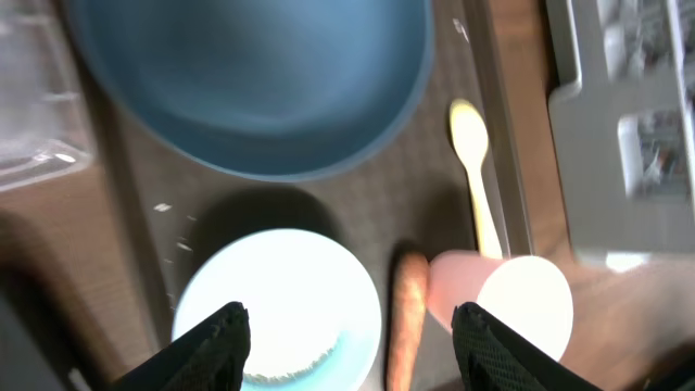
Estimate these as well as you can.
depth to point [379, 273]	276 mm.
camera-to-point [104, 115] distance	217 mm.
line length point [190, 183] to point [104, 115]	64 mm.
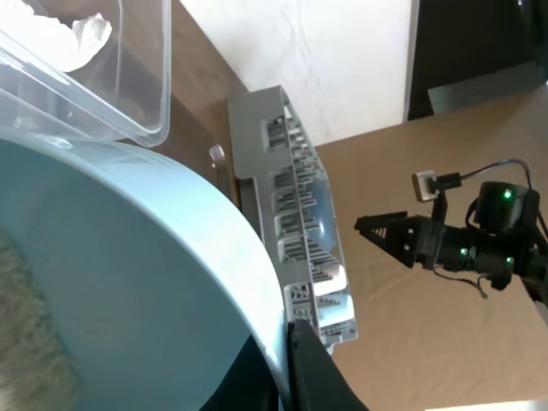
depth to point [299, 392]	60 mm.
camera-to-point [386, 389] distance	1018 mm.
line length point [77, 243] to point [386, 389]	1086 mm.
